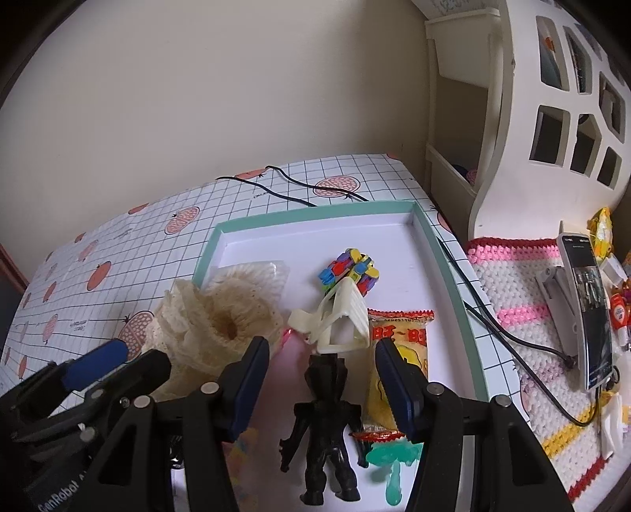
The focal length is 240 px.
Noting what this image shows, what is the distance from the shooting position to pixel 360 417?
13.5 cm

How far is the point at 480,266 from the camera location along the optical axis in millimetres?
222

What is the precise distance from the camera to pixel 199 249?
0.959ft

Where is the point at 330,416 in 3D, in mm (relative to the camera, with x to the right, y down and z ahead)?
(6, 82, 126)

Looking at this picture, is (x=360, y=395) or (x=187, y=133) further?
(x=187, y=133)

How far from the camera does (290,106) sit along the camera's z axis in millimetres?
365

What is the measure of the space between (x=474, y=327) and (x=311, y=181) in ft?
1.005

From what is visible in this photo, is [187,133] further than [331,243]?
Yes

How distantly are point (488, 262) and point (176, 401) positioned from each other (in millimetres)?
291

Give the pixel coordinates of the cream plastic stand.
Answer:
(341, 319)

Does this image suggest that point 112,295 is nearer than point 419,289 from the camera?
No

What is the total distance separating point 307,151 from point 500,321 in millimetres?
436

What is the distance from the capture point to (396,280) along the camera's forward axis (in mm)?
216

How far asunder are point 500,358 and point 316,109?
0.468m

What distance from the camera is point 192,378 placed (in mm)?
116

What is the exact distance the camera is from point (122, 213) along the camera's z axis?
43.2 cm

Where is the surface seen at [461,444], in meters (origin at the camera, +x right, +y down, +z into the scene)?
(0.038, 0.045, 0.046)

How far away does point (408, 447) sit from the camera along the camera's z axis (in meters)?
0.114
